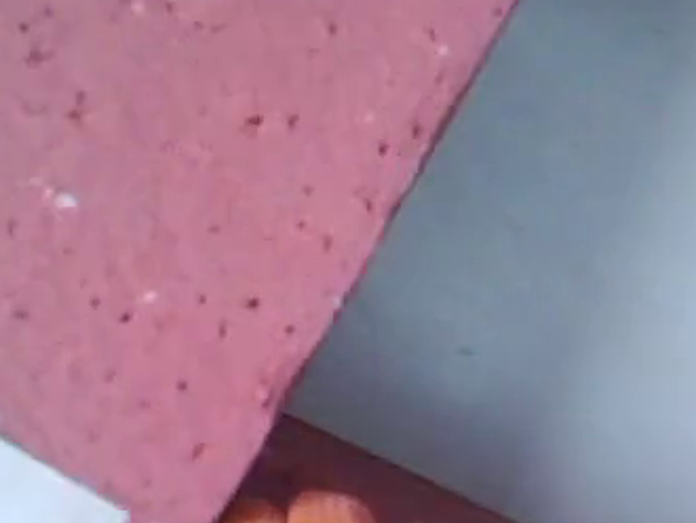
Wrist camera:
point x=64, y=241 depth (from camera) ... 117 millimetres.
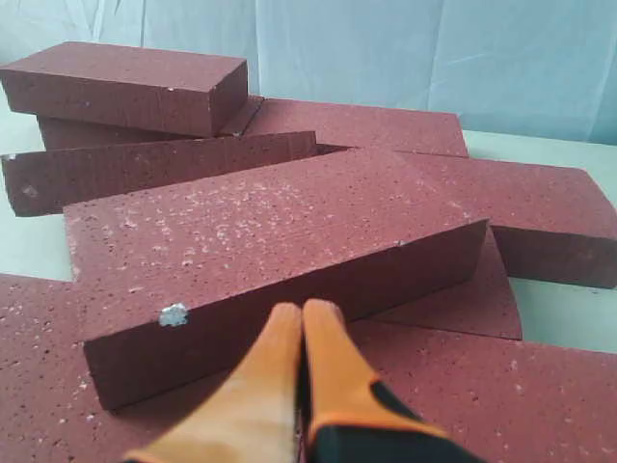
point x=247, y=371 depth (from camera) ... 83 millimetres.
